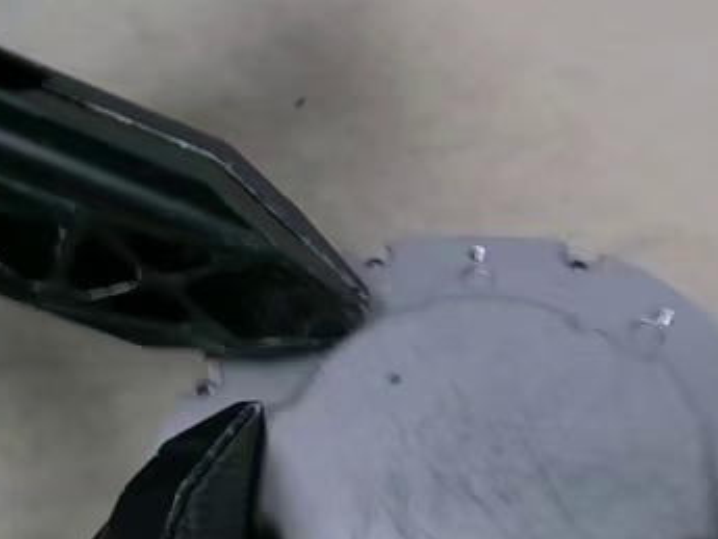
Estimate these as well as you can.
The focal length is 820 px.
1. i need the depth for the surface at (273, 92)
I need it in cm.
About 16.4 cm
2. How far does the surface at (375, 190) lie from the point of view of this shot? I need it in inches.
About 5.7 in
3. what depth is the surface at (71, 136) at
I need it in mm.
About 99 mm
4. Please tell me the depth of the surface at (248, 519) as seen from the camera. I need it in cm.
About 9.4 cm
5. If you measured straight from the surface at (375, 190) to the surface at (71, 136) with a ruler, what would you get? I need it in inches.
About 2.3 in
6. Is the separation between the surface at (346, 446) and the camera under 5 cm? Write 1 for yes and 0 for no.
0
